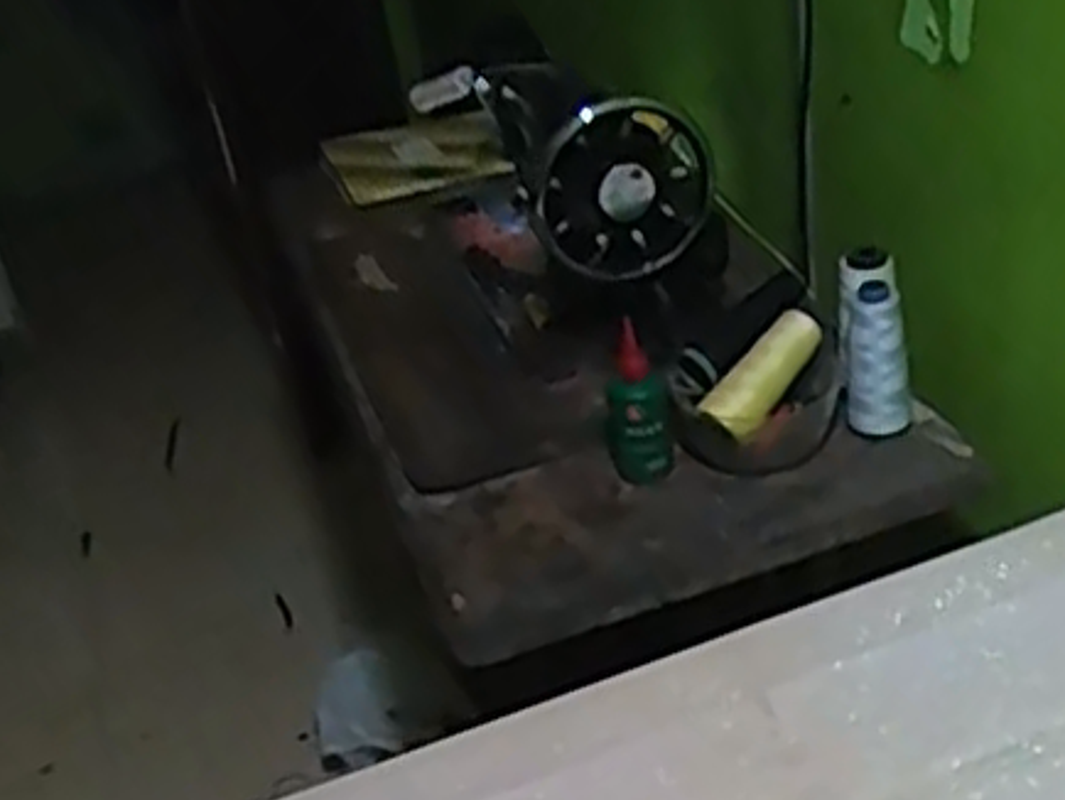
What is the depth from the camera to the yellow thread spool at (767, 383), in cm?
104.1
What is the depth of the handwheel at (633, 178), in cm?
107.3
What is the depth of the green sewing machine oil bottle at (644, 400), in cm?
101.1
